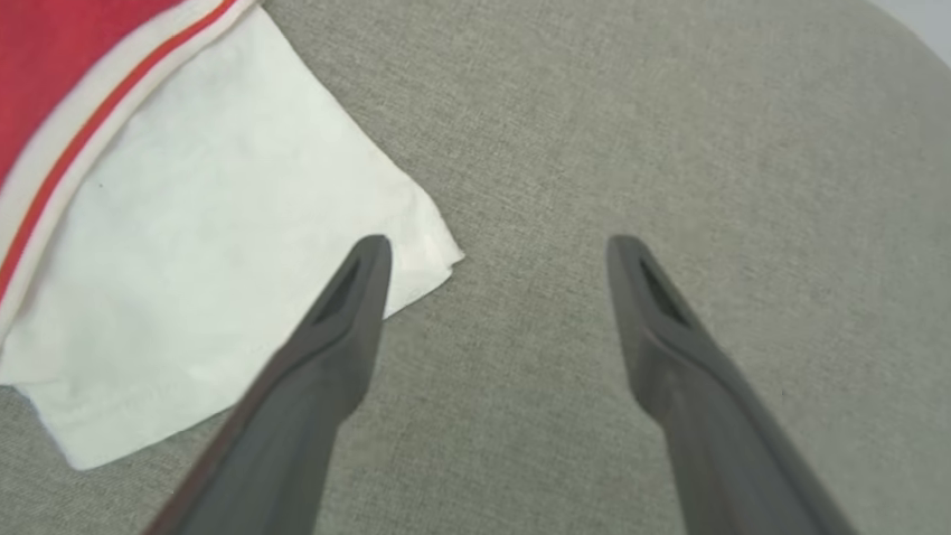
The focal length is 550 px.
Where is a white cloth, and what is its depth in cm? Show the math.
Location: (234, 193)
Endpoints: (39, 415), (360, 131)
Size in pixels = sqrt((360 - 39)**2 + (415 - 131)**2) = 429 px
True size ~ 13.6 cm
Distance from the camera = focal length * true size / size in pixels = 550 * 13.6 / 429 = 17.4 cm
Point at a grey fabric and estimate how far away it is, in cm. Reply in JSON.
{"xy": [608, 72], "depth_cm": 24.6}
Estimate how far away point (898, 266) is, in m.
0.27
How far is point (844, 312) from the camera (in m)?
0.25
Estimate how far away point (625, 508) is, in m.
0.20
